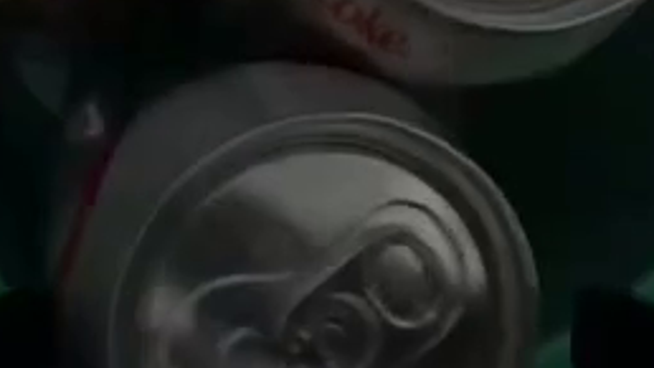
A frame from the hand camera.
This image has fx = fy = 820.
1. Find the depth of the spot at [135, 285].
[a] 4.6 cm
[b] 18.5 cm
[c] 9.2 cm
c
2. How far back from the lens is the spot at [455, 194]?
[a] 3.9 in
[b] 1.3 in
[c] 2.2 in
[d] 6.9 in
a
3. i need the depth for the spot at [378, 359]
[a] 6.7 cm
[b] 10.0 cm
b
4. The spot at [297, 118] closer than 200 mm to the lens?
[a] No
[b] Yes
b
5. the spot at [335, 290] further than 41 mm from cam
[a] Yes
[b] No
a
